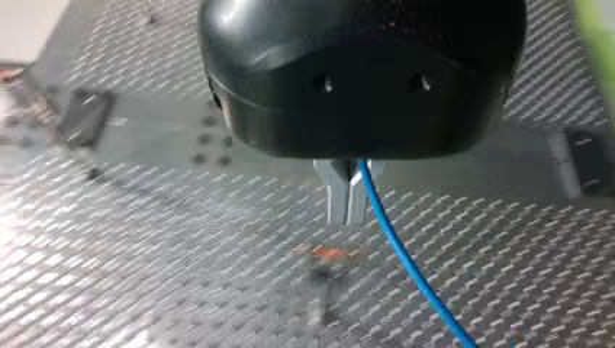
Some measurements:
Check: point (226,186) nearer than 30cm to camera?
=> No
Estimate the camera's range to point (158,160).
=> 53.0cm
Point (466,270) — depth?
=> 46.3cm
